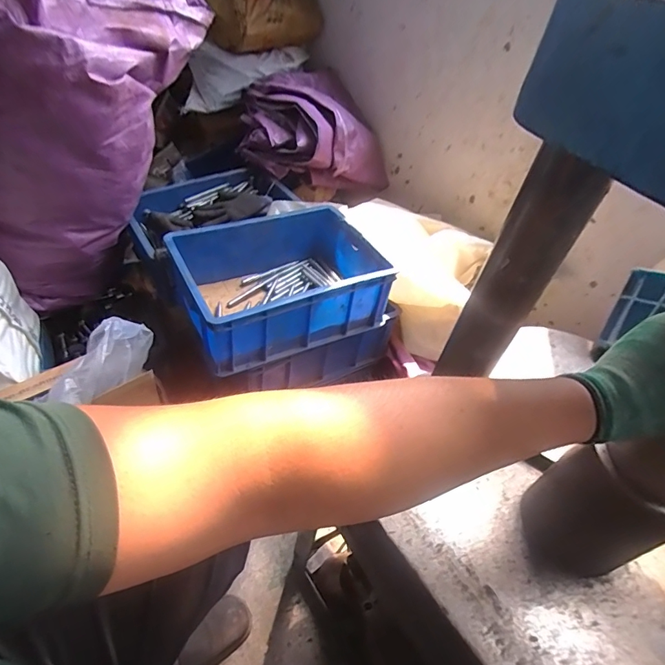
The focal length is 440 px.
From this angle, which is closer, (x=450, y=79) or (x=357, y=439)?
(x=357, y=439)

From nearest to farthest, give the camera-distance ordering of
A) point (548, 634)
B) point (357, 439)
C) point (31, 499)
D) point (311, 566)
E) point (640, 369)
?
point (31, 499) → point (357, 439) → point (640, 369) → point (548, 634) → point (311, 566)

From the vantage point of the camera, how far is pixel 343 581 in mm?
780

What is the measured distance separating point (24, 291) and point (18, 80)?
1.572 ft

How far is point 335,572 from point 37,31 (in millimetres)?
1000

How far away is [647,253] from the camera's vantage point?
918 millimetres

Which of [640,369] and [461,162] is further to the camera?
[461,162]

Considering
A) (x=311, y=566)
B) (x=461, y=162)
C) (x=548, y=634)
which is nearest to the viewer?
(x=548, y=634)

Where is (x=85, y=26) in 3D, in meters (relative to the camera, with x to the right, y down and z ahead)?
(-0.404, -0.492, 0.724)

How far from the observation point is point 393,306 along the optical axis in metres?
0.996

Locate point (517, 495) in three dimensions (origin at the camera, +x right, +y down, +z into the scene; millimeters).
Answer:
(223, 203, 543)

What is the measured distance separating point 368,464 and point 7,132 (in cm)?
85.5

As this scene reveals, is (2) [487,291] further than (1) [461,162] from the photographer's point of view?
No

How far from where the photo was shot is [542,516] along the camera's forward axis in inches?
19.48

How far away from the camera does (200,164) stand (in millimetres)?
1361

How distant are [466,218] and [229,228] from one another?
24.90 inches

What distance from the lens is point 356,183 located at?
1.259 metres

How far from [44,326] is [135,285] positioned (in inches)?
10.52

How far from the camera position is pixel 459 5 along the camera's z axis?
3.526 ft

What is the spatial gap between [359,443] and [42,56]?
755mm

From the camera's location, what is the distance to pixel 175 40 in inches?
32.06

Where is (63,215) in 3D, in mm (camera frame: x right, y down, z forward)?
(-540, -230, 849)

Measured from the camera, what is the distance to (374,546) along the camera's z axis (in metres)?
0.770
